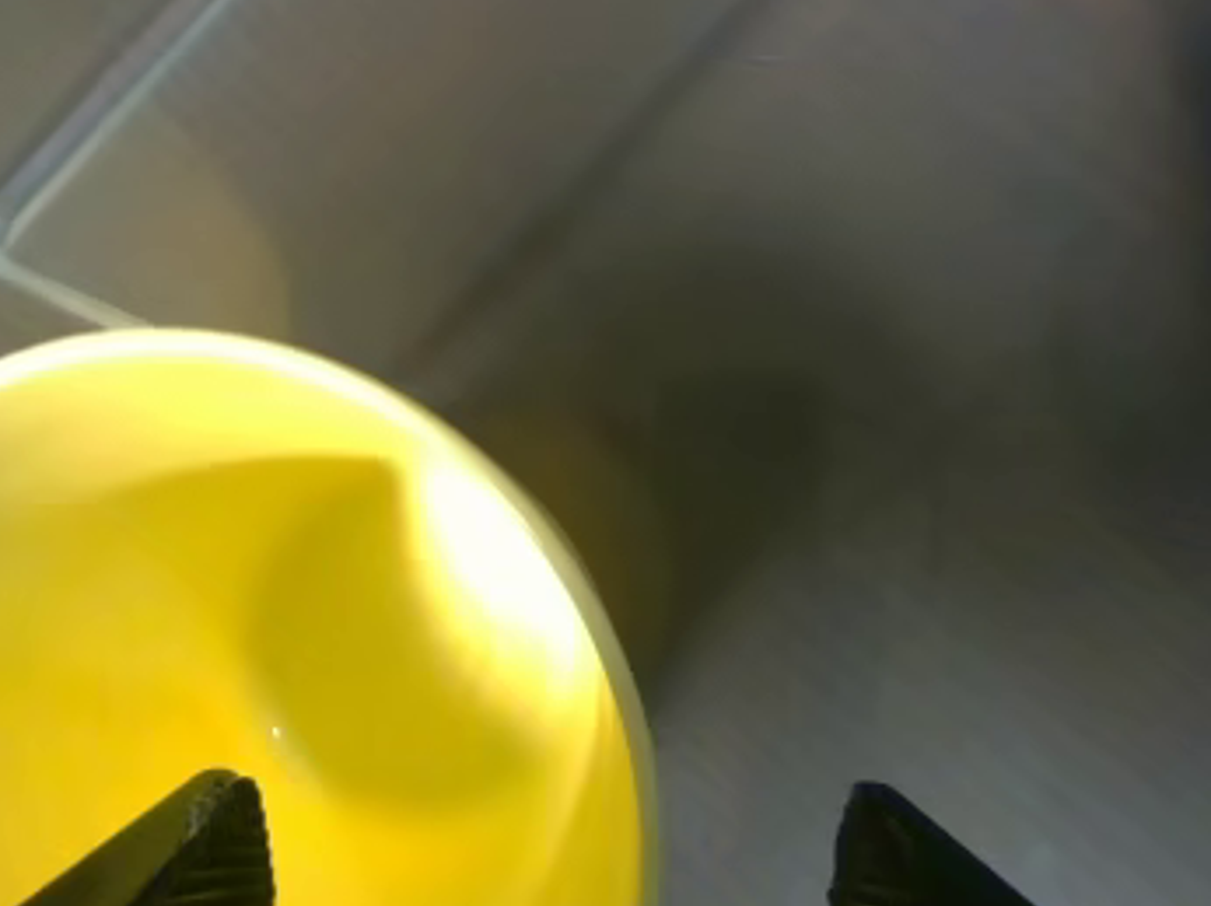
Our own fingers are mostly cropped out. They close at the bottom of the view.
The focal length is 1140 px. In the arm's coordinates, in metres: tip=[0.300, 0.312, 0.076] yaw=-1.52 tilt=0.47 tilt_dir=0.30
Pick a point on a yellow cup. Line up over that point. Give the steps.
Yellow cup: pixel (232, 589)
Spot straight below the gripper: (604, 698)
Offset right in the picture: about -0.047 m
Offset up in the picture: about 0.018 m
Picture right, in the arm's axes = (cos(yaw), sin(yaw)) = (cos(-1.52), sin(-1.52)) = (0.051, -0.999)
Picture up, in the arm's axes = (-sin(yaw), cos(yaw)) = (0.999, 0.051)
Move = offset right * picture right + offset up * picture up = -0.047 * (0.051, -0.999) + 0.018 * (0.999, 0.051) = (0.016, 0.048) m
New position = tip + move = (0.300, 0.312) + (0.016, 0.048) = (0.316, 0.360) m
Length of the move = sqrt(0.016^2 + 0.048^2) = 0.051 m
Already lined up (within 0.02 m)? 0.051 >= 0.02, so no
